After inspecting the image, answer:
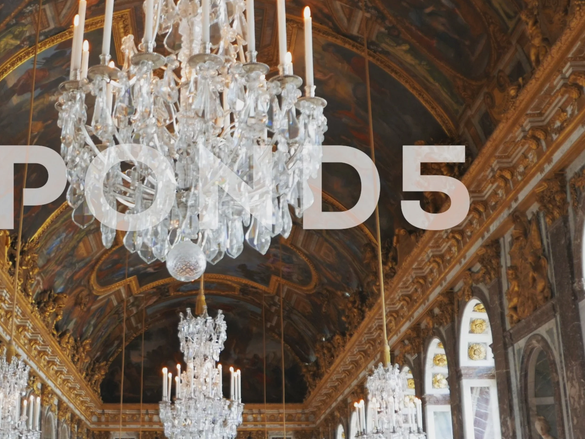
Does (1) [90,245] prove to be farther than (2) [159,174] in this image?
Yes

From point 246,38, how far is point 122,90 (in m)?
1.17

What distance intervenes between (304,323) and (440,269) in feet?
49.2

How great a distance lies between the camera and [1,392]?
11.3 meters

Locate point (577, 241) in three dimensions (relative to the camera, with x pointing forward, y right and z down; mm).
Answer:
(10194, 3209, 240)

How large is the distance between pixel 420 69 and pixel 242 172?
8275mm

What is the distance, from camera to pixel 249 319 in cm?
3338

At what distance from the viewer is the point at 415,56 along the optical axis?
46.6 ft

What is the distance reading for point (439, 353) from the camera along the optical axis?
1682 centimetres

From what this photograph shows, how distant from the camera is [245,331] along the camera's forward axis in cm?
3373

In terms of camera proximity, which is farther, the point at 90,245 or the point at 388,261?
the point at 90,245

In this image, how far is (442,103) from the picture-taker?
47.3 feet

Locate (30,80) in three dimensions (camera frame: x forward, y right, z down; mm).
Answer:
(14876, -4544, -2403)

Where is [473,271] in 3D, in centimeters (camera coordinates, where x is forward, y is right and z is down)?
(1418, 286, 81)

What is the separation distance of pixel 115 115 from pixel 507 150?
6866 mm

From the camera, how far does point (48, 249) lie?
20.5 m

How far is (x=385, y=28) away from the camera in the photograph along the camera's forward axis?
14.1m

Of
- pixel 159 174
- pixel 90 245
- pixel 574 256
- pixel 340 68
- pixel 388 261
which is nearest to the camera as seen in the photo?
pixel 159 174

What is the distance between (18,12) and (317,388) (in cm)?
1994

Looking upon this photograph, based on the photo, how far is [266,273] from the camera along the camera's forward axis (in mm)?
28438

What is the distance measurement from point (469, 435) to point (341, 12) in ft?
23.5

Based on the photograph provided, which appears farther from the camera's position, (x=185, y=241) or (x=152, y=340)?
(x=152, y=340)

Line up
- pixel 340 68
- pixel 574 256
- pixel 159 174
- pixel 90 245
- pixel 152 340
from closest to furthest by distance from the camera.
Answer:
pixel 159 174
pixel 574 256
pixel 340 68
pixel 90 245
pixel 152 340
